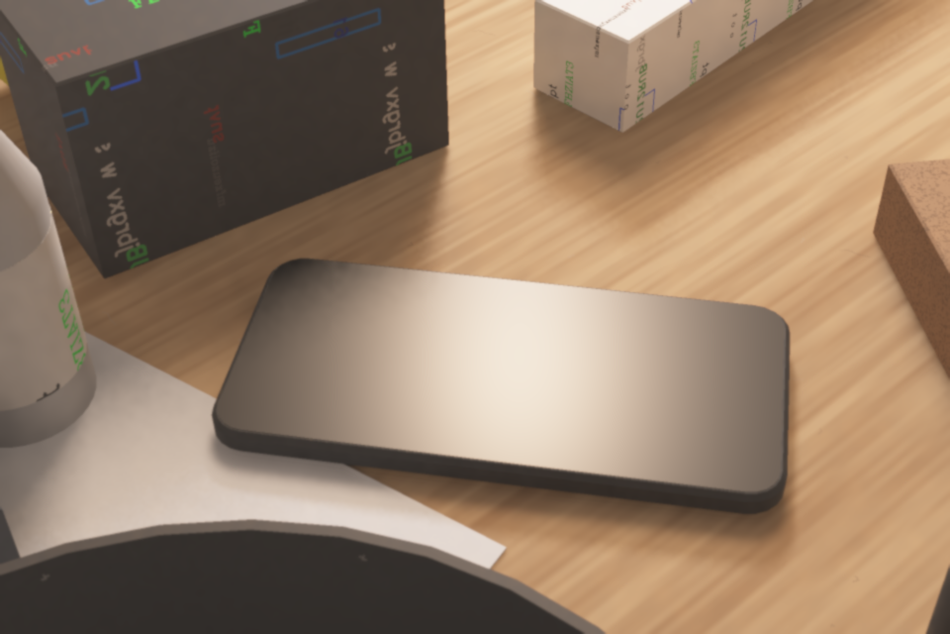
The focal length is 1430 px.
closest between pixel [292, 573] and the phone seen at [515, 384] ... Pixel [292, 573].
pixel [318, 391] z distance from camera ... 40.3 cm.
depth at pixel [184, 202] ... 45.3 cm.
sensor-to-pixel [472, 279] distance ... 43.8 cm.
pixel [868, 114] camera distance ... 51.4 cm.
